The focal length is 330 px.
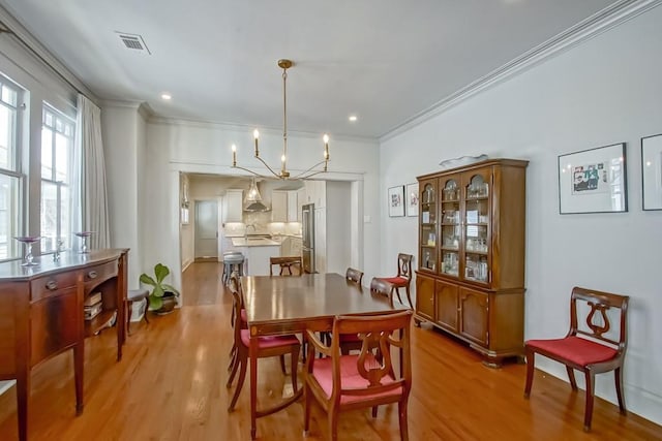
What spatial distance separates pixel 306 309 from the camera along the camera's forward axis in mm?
2232

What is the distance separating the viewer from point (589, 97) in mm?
2641

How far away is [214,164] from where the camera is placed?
199 inches

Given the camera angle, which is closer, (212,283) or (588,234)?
(588,234)

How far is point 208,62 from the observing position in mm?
3154

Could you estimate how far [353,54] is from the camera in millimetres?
2998

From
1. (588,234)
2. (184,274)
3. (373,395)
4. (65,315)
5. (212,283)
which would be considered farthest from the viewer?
(184,274)

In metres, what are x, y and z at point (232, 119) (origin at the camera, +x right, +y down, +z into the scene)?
(-1.46, -1.50, 4.88)

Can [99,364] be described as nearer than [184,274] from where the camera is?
Yes

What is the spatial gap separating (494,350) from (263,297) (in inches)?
87.8

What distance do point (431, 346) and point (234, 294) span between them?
2287 millimetres

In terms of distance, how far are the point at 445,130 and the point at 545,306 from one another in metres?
2.40

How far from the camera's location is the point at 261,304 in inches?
92.5

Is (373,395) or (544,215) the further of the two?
(544,215)

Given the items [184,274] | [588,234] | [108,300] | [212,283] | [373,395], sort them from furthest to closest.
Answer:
1. [184,274]
2. [212,283]
3. [108,300]
4. [588,234]
5. [373,395]

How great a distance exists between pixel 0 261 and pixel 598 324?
4.69 m

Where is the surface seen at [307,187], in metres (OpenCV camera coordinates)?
(-0.56, -0.79, 7.91)

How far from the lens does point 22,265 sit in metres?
2.18

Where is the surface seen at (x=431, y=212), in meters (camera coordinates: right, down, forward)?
(1.26, -0.10, 4.12)

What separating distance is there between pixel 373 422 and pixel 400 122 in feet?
13.4

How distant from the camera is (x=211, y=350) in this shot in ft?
11.2

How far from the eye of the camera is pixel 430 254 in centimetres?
417

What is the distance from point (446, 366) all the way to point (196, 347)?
255 cm
